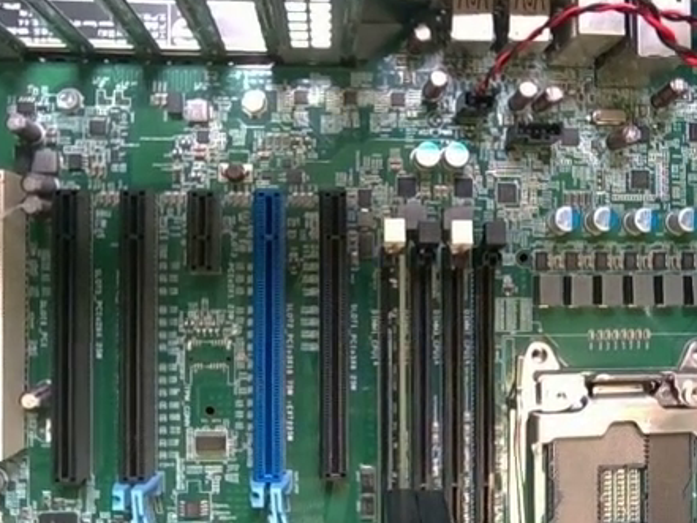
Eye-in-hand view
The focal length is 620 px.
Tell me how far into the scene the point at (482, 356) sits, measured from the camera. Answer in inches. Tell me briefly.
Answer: In this image, the depth of the point at (482, 356) is roughly 7.8in.
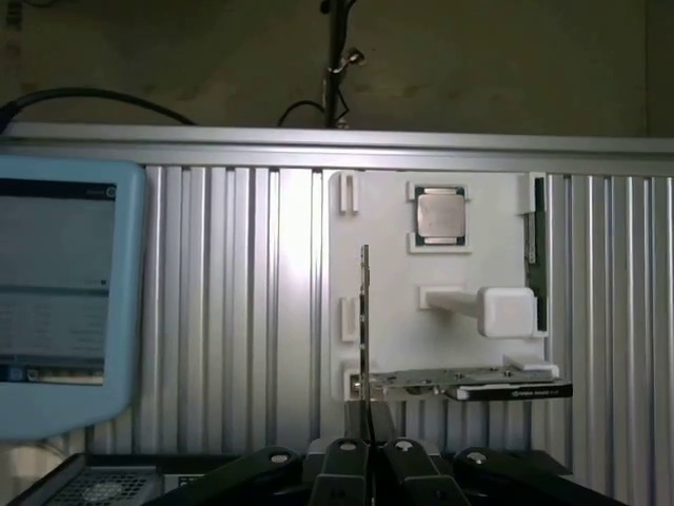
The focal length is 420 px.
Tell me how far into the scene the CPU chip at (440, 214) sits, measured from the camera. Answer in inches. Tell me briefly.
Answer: In this image, the depth of the CPU chip at (440, 214) is roughly 14.5in.
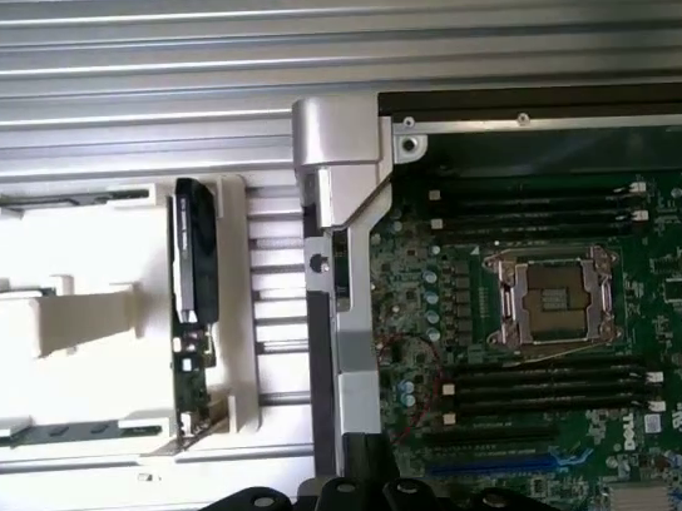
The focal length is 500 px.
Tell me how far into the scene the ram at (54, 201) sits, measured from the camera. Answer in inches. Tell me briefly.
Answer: In this image, the depth of the ram at (54, 201) is roughly 13.8in.
